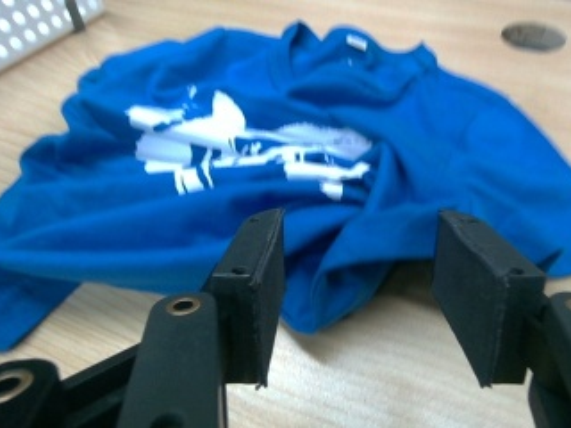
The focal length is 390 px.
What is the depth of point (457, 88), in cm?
26.0
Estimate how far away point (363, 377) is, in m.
0.156
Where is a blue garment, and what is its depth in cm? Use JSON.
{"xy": [232, 123], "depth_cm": 22.7}
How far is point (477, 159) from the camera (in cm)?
21.5
